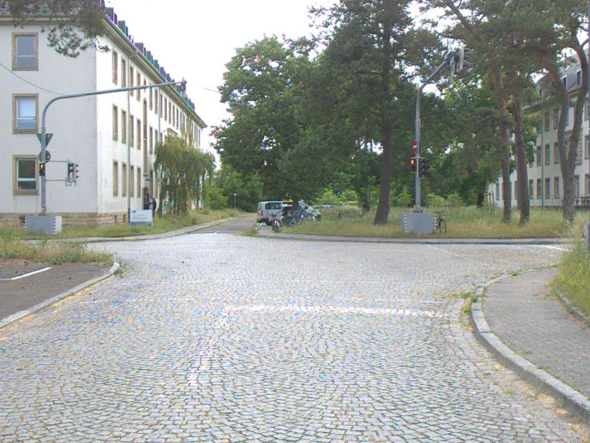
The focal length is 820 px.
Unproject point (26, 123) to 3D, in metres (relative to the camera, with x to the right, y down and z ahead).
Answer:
(-15.94, -5.56, 48.61)

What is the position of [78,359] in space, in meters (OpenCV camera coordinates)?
(-2.26, 1.36, 8.56)

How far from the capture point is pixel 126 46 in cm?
5497

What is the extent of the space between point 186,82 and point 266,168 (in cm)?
1980

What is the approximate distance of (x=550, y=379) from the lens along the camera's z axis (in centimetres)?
711

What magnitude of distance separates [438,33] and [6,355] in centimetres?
3171

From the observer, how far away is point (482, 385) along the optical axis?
7338 millimetres

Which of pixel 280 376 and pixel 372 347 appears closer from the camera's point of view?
pixel 280 376

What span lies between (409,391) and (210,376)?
1828 millimetres

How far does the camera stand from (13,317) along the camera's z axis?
39.5 feet

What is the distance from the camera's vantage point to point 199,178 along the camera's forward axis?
231ft

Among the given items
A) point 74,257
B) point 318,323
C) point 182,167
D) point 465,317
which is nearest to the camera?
point 318,323

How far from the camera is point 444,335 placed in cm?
1026

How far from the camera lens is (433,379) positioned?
7.52 metres

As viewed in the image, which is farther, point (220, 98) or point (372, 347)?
point (220, 98)

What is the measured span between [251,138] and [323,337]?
50.8m

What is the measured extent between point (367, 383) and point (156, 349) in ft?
8.98

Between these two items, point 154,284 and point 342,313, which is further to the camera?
point 154,284

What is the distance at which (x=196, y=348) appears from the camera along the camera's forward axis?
29.1 ft

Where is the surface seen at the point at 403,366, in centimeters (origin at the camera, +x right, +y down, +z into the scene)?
(108, 137, 817)

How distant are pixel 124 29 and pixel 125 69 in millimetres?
4976

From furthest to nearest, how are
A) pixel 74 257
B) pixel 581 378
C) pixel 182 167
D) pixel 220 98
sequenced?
pixel 182 167 > pixel 220 98 > pixel 74 257 > pixel 581 378

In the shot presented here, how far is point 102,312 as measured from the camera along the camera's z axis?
41.0ft
